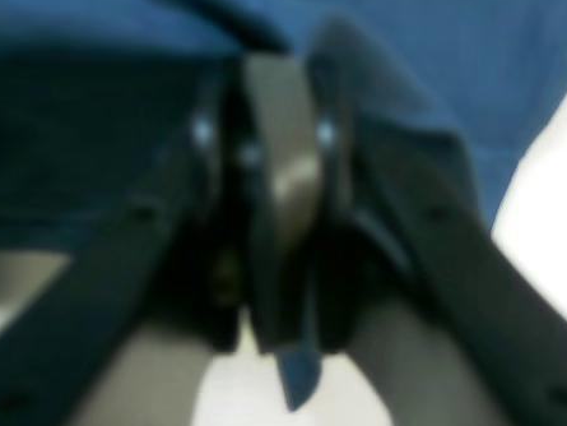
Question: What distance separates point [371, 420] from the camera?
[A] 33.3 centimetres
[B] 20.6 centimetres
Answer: B

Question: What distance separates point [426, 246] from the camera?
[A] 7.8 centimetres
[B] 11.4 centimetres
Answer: A

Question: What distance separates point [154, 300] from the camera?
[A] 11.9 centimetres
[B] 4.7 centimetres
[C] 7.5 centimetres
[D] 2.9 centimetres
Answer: C

